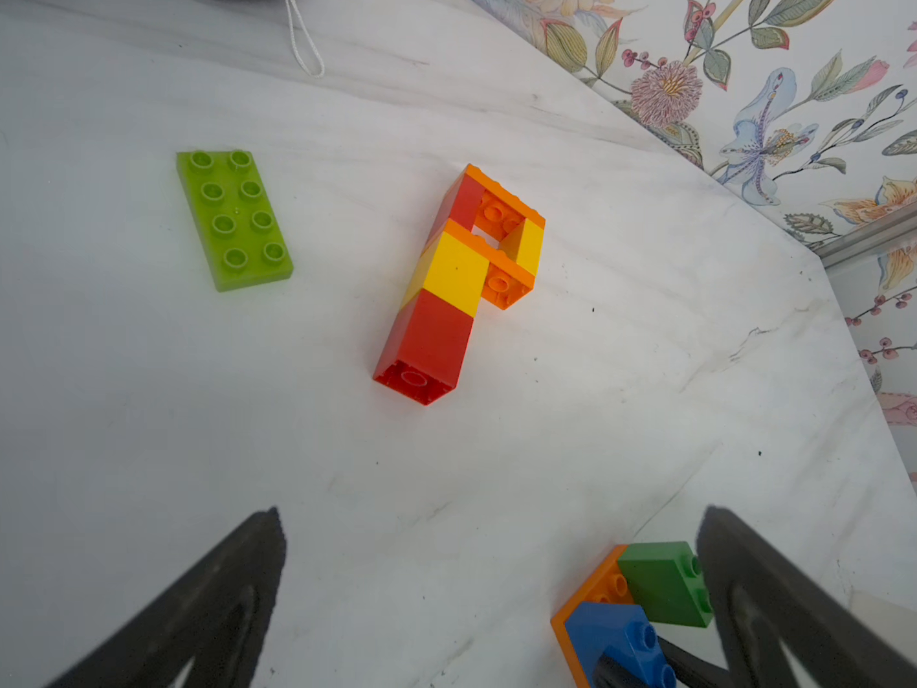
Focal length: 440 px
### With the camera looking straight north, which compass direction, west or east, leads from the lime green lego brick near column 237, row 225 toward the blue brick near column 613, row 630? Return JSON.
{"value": "east"}

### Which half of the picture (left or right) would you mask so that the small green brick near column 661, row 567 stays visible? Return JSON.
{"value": "left"}

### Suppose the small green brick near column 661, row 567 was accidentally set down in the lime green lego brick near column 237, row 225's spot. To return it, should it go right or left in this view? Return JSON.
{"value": "right"}

